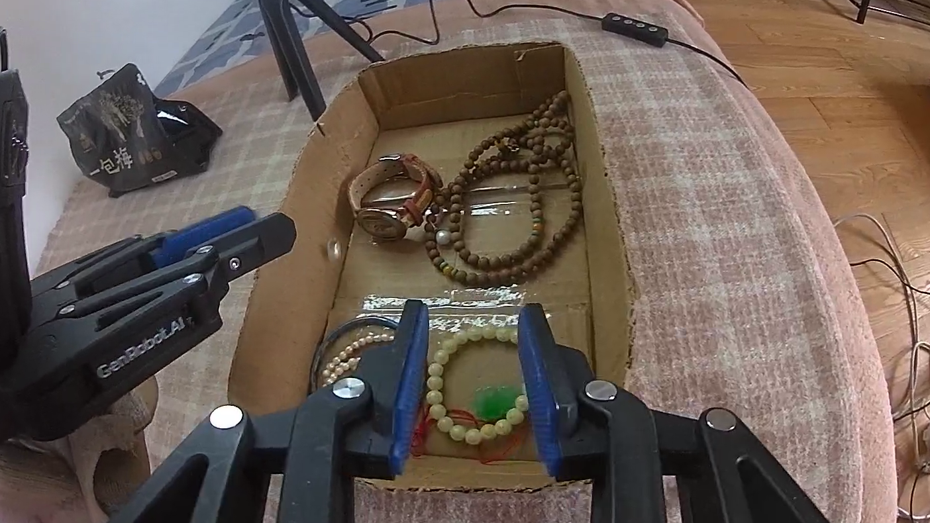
The green charm stays put; to reach it, must the black snack bag at (130,141) move farther from the camera or closer to it?
A: closer
B: farther
A
From the camera's view, to reach the brown watch, which way must the black snack bag at (130,141) travel horizontally?
A: left
B: right
B
To get to the green charm in this view, which way must the black snack bag at (130,141) slide, left or right?
A: left
B: right
B
Which way, up or down in the image, would the black snack bag at (130,141) have to slide to end up at the brown watch?
A: up
B: down
B
In this gripper camera view, is the brown watch too wide to fit between fingers that open to 0.13 metres?
A: No
B: Yes
A
